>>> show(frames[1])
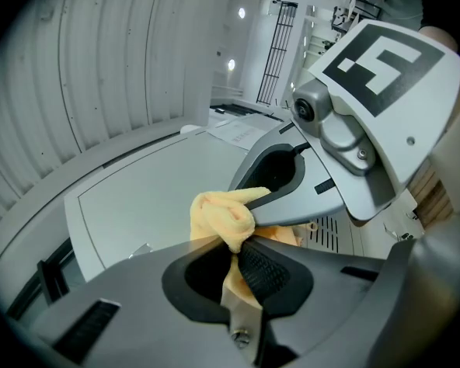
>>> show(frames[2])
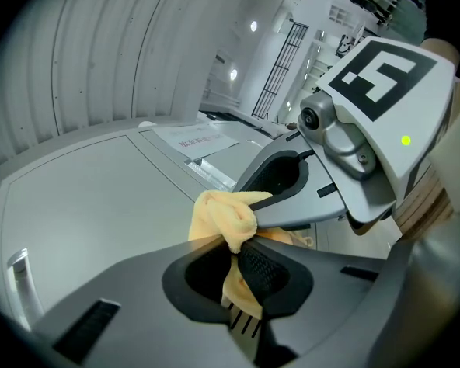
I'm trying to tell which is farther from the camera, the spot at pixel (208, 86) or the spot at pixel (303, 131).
the spot at pixel (208, 86)

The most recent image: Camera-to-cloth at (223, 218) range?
10.0 cm

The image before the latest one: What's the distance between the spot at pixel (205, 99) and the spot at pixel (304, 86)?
157.5 cm

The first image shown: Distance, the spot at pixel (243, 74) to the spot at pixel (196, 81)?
600.2 cm

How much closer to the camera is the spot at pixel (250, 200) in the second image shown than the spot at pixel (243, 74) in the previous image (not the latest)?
460.9 cm

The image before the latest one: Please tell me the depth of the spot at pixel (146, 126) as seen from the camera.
103.7 cm

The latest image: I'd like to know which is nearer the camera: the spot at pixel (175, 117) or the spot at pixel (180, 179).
the spot at pixel (180, 179)

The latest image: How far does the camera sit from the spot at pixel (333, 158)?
6.5 cm

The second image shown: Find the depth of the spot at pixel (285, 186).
13.0 cm

